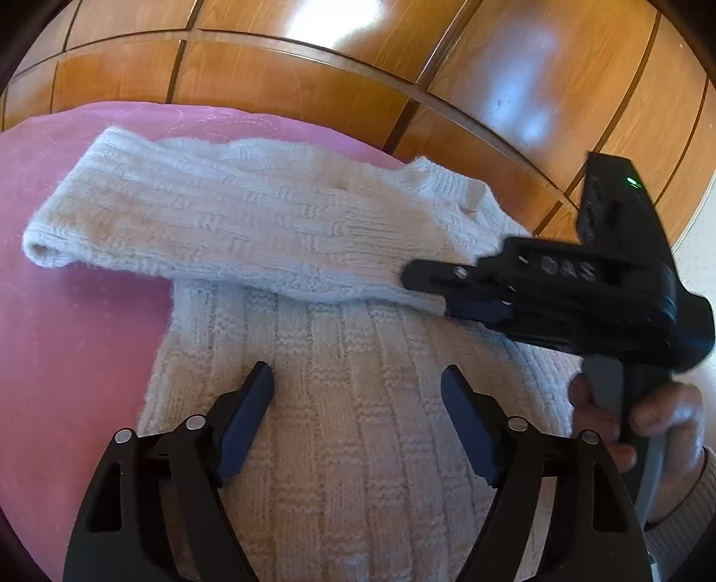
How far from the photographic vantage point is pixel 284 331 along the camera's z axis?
13.6 centimetres

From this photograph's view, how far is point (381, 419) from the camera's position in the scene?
12.2 cm

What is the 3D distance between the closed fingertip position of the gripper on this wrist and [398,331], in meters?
0.043

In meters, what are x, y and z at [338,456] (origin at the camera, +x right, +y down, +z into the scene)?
(-0.008, 0.064, 0.103)

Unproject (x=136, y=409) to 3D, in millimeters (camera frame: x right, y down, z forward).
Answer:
(-96, 46, 84)

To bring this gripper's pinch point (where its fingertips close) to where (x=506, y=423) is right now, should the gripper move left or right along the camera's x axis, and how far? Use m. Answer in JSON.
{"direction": "right", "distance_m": 0.048}

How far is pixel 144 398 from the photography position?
9.0 cm

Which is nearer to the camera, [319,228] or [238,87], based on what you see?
[319,228]

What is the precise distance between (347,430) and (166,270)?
0.375 feet

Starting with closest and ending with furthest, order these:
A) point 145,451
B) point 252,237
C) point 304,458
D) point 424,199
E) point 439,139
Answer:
point 145,451 < point 304,458 < point 252,237 < point 424,199 < point 439,139

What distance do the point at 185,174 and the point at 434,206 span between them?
0.249 meters

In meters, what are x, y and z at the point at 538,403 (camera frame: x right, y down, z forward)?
(0.135, 0.075, 0.167)

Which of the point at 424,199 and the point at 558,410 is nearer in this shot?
the point at 558,410

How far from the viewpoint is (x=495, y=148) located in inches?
16.30

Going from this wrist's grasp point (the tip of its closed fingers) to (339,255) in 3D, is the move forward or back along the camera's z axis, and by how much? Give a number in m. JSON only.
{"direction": "forward", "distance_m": 0.035}

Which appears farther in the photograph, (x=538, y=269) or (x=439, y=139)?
(x=439, y=139)

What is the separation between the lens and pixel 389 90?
1.131 feet

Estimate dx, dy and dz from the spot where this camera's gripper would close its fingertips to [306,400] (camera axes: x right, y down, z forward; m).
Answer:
(-0.023, 0.009, -0.014)

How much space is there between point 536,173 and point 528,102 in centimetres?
15.9

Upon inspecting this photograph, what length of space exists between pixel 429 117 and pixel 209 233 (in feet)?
1.377

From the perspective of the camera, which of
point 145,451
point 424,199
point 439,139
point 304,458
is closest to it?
point 145,451

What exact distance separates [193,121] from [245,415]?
352 mm

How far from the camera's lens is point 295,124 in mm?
325

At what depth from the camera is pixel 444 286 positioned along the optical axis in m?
0.144

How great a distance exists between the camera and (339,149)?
1.063 feet

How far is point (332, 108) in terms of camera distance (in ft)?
1.194

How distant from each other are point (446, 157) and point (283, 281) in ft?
1.425
